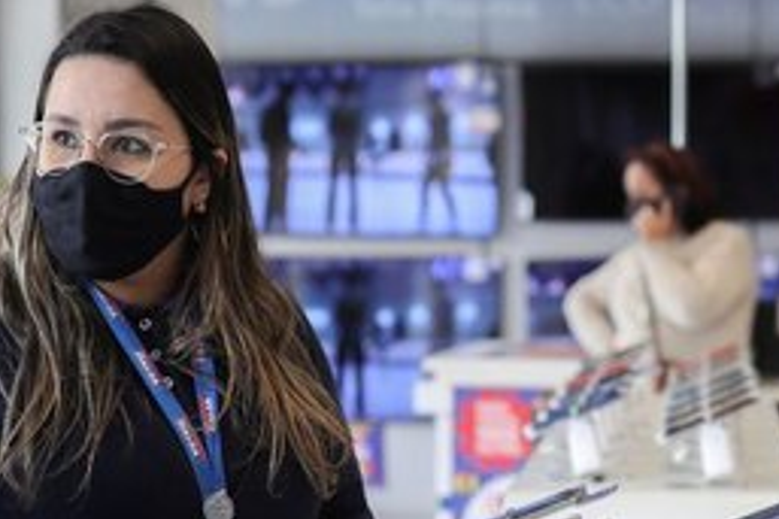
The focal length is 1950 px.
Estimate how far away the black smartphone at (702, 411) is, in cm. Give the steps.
Edge pixels: (662, 423), (753, 386)
Physical size across the view: about 22.1 cm
Apparent size = sqrt((753 - 662)^2 + (423 - 386)^2) = 98 px
Depth = focal length * physical size / apparent size = 1950 * 22.1 / 98 = 439.7 cm
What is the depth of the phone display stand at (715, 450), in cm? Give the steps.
Edge pixels: (713, 420), (721, 481)
Physical size across the view: about 12.9 cm
Apparent size = sqrt((721 - 713)^2 + (481 - 420)^2) = 62 px
Depth = focal length * physical size / apparent size = 1950 * 12.9 / 62 = 405.7 cm
